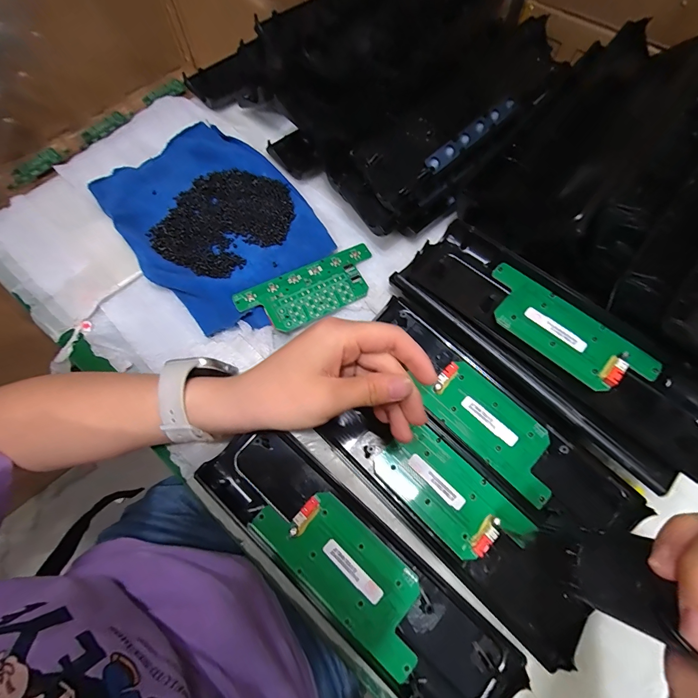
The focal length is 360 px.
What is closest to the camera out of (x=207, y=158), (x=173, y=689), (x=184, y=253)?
(x=173, y=689)

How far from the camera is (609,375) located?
259 mm

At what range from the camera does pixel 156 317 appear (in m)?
0.33

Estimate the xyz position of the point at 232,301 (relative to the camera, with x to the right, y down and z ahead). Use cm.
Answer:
(-10.5, -4.2, 32.7)

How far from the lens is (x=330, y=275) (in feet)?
1.13

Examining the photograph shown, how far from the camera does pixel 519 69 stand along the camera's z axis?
369 millimetres

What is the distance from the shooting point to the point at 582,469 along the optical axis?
0.28 m

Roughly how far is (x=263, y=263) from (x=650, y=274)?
0.31m

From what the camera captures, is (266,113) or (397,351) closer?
(397,351)

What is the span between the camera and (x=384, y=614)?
24.1cm

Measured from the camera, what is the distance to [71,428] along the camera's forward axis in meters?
0.25

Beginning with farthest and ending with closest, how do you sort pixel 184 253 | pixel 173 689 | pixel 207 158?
pixel 207 158 > pixel 184 253 > pixel 173 689

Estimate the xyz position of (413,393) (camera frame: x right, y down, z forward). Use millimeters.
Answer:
(42, 29, 236)

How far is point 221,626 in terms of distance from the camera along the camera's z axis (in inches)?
12.87

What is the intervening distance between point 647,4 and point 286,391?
95.3cm

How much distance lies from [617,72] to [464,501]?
1.422ft

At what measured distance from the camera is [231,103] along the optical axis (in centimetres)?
43.2

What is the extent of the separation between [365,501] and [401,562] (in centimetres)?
4.7

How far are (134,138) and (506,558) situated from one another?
54.7 cm

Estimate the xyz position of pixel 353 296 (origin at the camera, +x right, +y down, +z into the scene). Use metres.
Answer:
(0.004, -0.049, 0.339)

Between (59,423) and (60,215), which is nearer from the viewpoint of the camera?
(59,423)

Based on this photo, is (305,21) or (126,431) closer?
(126,431)

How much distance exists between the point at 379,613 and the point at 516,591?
9.7 cm
